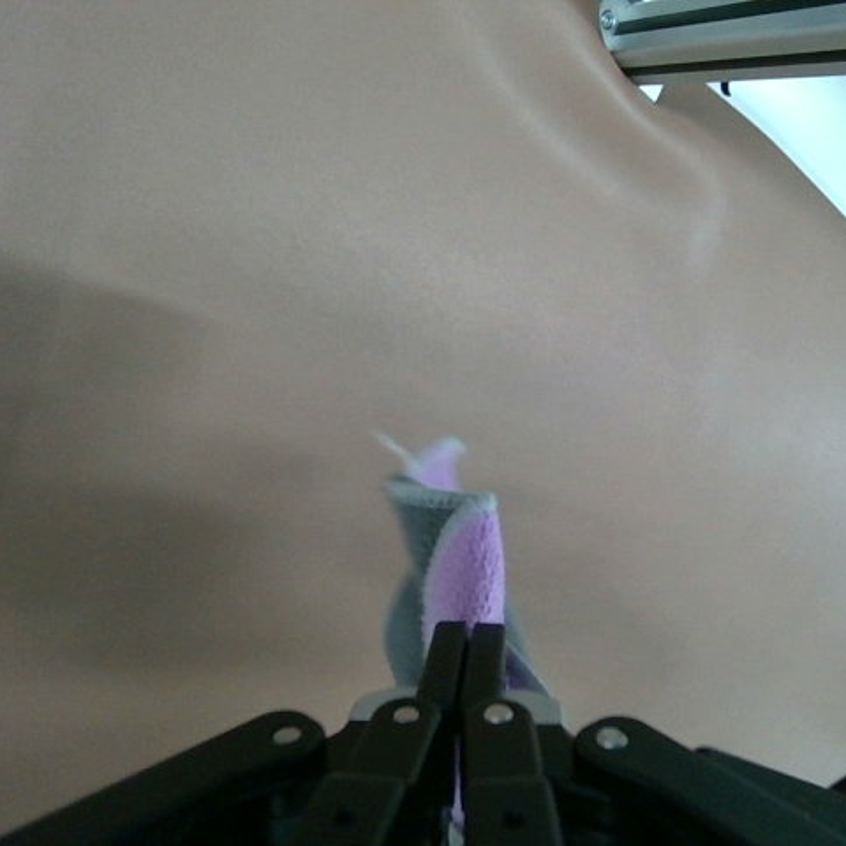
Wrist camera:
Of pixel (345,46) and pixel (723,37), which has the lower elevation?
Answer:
Pixel (345,46) is lower.
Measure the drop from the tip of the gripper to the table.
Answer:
The drop is 31.5 cm.
